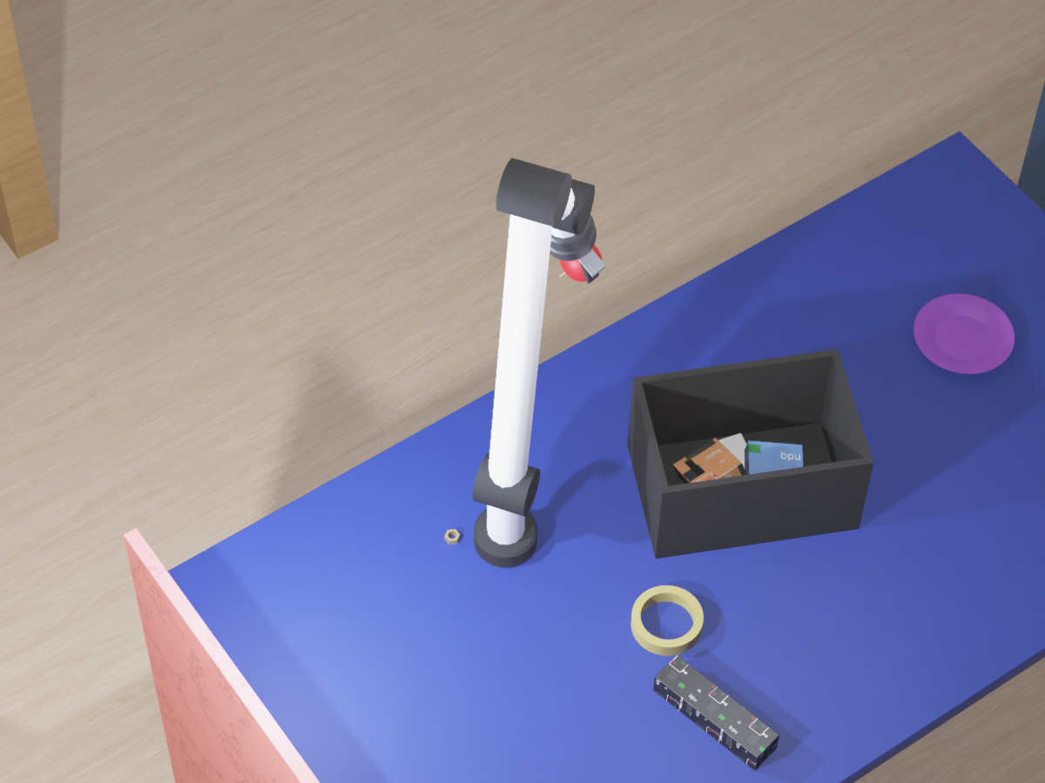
In three-dimensional space, how far apart are the box @ (709, 464) and the plate @ (964, 333)?
[A] 50 centimetres
[B] 152 centimetres
[C] 87 centimetres
[A] 50 centimetres
In three-dimensional space, how far apart are point (840, 438) and point (535, 228)?
[A] 138 centimetres
[B] 72 centimetres
[B] 72 centimetres
In three-dimensional space, how far apart are point (297, 317) and point (802, 411)?
[A] 130 centimetres
[B] 83 centimetres
[A] 130 centimetres
In three-dimensional space, how far apart are point (472, 143) and point (854, 523)?
[A] 160 centimetres
[B] 94 centimetres
[A] 160 centimetres
Please tell me the depth of point (297, 317) as seen from the camera.
[A] 928 centimetres
[B] 125 centimetres
[C] 244 centimetres
[D] 476 centimetres
[D] 476 centimetres
Tell me the distance from the viewpoint to the plate @ (964, 333).
[A] 722 centimetres
[B] 1335 centimetres
[C] 211 centimetres
[D] 390 centimetres
[D] 390 centimetres
What is the depth value of the box @ (709, 464)?
[A] 219 centimetres
[B] 368 centimetres
[B] 368 centimetres
Please report the distance between the lens and point (854, 523).
[A] 172 centimetres
[B] 369 centimetres
[C] 81 centimetres
[D] 38 centimetres
[B] 369 centimetres
